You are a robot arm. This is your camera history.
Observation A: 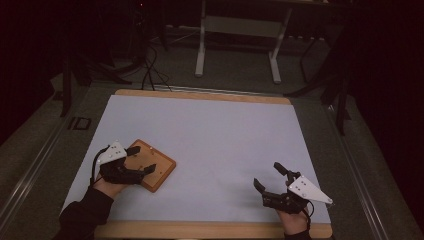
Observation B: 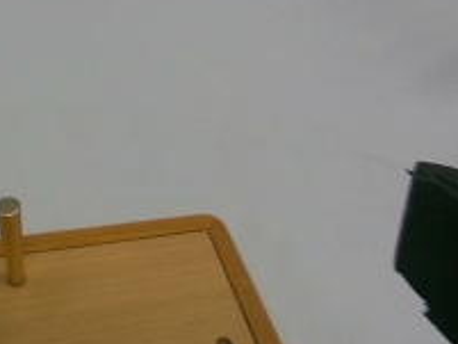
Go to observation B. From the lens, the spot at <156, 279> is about 7.1 inches away.
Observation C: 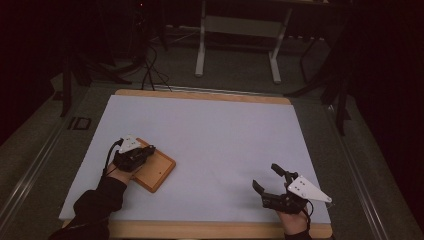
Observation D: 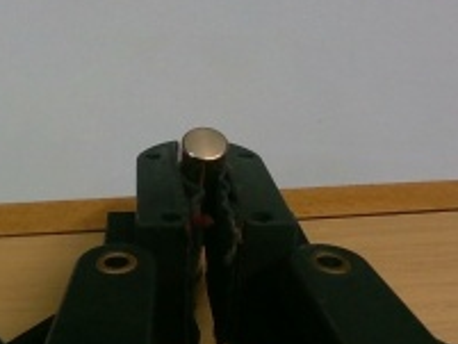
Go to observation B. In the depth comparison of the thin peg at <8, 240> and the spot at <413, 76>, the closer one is the thin peg at <8, 240>.
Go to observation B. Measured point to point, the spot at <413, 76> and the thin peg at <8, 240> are 12.8 inches apart.
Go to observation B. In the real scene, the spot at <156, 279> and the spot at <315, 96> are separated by 7.9 inches, point to point.
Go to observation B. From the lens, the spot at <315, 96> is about 13.3 inches away.
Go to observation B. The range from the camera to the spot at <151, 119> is 11.2 inches.
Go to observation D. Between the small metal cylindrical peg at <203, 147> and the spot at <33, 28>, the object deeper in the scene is the spot at <33, 28>.
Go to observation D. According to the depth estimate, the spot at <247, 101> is 7.8 inches from the camera.
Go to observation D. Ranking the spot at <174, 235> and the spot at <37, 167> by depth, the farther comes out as the spot at <37, 167>.
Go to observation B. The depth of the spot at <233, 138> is 11.3 inches.
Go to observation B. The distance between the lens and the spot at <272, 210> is 9.9 inches.
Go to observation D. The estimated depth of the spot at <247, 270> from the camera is 3.1 inches.
